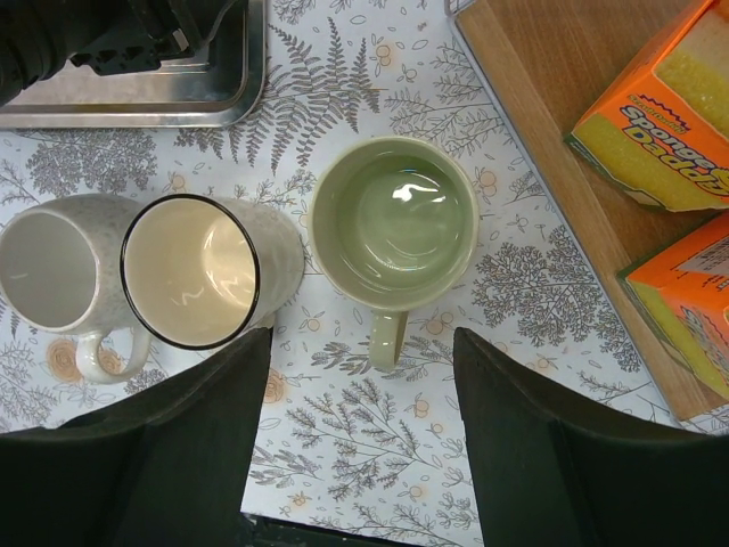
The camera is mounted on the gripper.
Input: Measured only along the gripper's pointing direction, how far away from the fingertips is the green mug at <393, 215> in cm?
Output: The axial distance from the jaws to the green mug at <393, 215> is 15 cm.
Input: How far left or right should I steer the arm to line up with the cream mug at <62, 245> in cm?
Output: The left/right displacement of the cream mug at <62, 245> relative to the tool tip is 19 cm to the left.
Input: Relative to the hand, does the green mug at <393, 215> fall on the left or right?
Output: The green mug at <393, 215> lies to the gripper's right.
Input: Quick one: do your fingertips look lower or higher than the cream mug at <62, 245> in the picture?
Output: The fingertips are lower in the picture.
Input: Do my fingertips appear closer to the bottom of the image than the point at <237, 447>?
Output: No.
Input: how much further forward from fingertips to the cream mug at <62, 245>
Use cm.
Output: The gripper's remaining advance to be level with the cream mug at <62, 245> is 12 cm.
